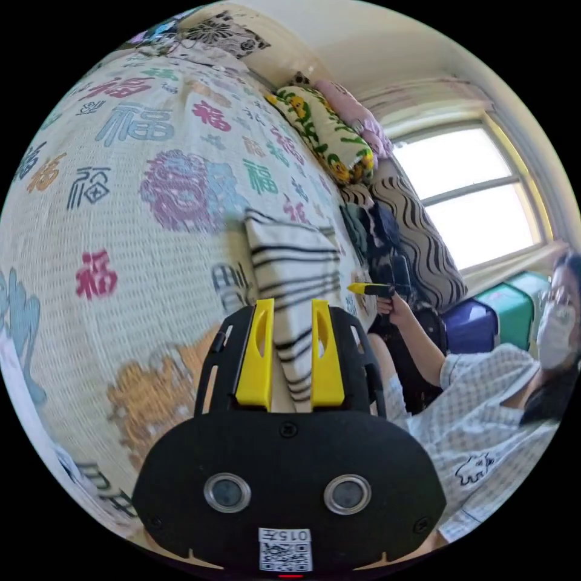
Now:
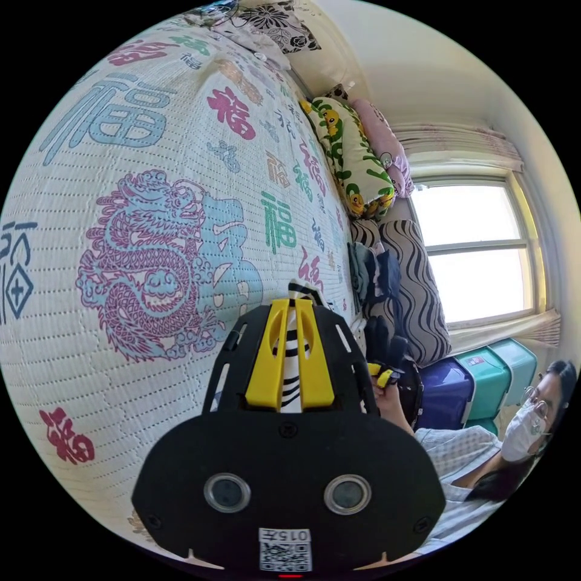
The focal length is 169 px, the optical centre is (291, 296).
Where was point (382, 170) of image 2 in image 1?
[356, 136]
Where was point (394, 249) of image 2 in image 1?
[388, 204]
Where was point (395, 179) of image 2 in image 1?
[371, 141]
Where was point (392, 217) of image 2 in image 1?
[379, 177]
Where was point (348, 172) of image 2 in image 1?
[325, 145]
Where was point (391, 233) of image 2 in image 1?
[380, 190]
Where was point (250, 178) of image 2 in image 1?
[233, 152]
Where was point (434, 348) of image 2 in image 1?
[450, 290]
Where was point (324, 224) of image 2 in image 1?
[306, 184]
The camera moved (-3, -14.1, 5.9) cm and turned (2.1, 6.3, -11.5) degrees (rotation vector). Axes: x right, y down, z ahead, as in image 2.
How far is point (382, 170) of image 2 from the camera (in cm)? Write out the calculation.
Same point in image 1: (356, 136)
Lens distortion: too large to triangulate
Estimated depth ≈ 71.6 cm
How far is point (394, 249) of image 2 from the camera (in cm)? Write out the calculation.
Same point in image 1: (388, 204)
Lens distortion: too large to triangulate
Estimated depth ≈ 95.2 cm
